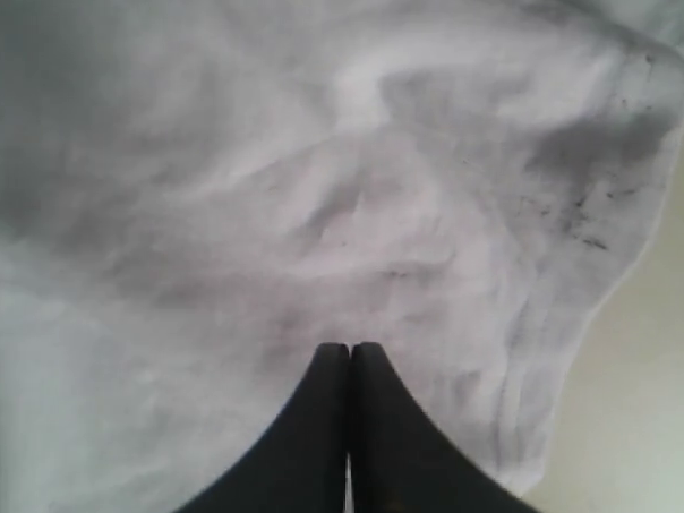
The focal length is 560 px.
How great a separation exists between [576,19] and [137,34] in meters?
0.118

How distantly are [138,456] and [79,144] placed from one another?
9.4cm

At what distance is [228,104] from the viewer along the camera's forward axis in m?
0.151

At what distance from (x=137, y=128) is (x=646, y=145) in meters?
0.143

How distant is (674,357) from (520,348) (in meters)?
0.049

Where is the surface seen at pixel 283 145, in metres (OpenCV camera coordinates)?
(-0.016, -0.031, 0.155)

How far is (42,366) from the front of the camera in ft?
0.526

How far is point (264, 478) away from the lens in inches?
2.79

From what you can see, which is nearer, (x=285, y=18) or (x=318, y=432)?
(x=318, y=432)

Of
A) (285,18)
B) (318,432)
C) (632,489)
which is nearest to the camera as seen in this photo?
(318,432)

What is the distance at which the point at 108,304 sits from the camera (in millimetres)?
161

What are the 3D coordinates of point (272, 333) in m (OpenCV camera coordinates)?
(-0.021, 0.023, 0.167)

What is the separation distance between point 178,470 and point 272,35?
131 mm

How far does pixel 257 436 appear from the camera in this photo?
0.175 m

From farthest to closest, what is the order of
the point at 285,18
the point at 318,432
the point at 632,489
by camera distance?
the point at 632,489 → the point at 285,18 → the point at 318,432

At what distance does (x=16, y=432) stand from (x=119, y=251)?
60mm

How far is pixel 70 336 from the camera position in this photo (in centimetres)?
16.1

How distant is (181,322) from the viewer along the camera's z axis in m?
0.164

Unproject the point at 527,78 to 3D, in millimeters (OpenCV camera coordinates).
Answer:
(52, -50, 155)

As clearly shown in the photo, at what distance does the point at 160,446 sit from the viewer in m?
0.173

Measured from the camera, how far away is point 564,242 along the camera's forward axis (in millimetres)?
165

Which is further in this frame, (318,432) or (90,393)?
(90,393)
